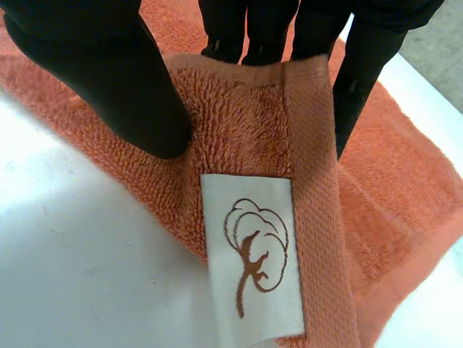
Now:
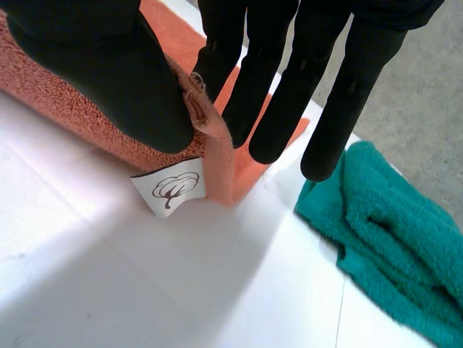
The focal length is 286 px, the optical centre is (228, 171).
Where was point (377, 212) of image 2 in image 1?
out of view
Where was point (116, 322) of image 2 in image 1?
out of view
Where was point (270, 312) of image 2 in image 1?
out of view
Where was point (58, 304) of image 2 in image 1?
out of view
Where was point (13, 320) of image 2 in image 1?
out of view
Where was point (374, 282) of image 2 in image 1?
out of view
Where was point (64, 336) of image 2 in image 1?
out of view
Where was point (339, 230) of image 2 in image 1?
out of view
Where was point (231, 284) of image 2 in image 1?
out of view
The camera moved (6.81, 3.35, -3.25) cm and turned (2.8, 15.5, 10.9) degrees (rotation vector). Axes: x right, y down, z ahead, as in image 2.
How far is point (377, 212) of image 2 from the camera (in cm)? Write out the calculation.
In image 1: out of view, so can't triangulate
Estimated depth ≈ 20.4 cm
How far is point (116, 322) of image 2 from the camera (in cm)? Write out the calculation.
In image 1: out of view, so can't triangulate
Estimated depth ≈ 12.3 cm
